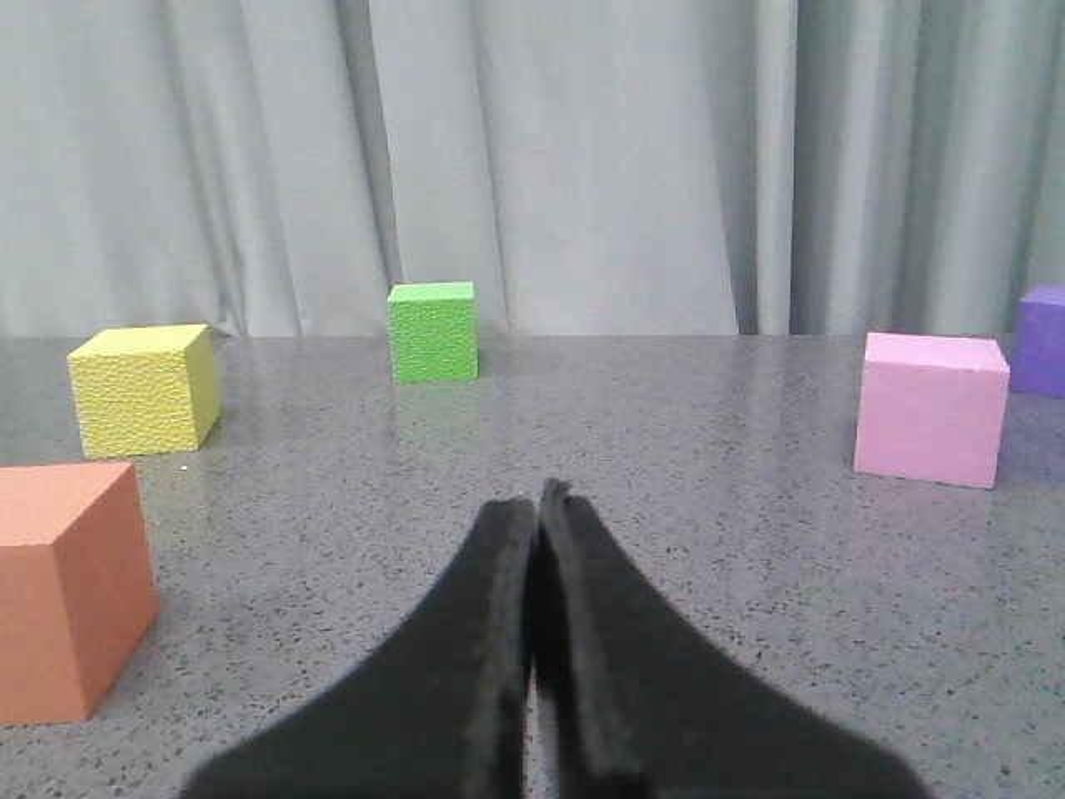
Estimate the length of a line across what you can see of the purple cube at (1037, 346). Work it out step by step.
Physical span ≈ 6.8 cm
Edge pixels: (1037, 288), (1037, 393)
Span in pixels = 393 − 288 = 105 px
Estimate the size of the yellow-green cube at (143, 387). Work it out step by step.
Physical span ≈ 7.6 cm
Edge pixels: (139, 328), (149, 452)
Span in pixels = √((149 − 139)² + (452 − 328)²) = 124 px
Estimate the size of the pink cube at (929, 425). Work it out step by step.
Physical span ≈ 7.4 cm
Edge pixels: (924, 478), (940, 337)
Span in pixels = √((940 − 924)² + (478 − 337)²) = 142 px
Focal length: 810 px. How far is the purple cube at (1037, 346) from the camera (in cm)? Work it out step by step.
Depth = focal length × physical span / span in pixels = 810 × 6.8 / 105 = 52.5 cm
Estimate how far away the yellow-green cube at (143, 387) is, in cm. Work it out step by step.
Depth = focal length × physical span / span in pixels = 810 × 7.6 / 124 = 49.6 cm
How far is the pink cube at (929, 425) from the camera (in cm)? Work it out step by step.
Depth = focal length × physical span / span in pixels = 810 × 7.4 / 142 = 42.2 cm
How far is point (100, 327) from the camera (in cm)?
74.4
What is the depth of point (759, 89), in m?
0.65
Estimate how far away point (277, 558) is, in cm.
35.0
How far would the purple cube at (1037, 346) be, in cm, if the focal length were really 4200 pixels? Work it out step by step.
Depth = focal length × physical span / span in pixels = 4200 × 6.8 / 105 = 272.0 cm
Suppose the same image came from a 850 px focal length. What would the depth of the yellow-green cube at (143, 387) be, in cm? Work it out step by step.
Depth = focal length × physical span / span in pixels = 850 × 7.6 / 124 = 52.1 cm
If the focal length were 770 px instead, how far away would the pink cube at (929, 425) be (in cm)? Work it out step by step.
Depth = focal length × physical span / span in pixels = 770 × 7.4 / 142 = 40.1 cm
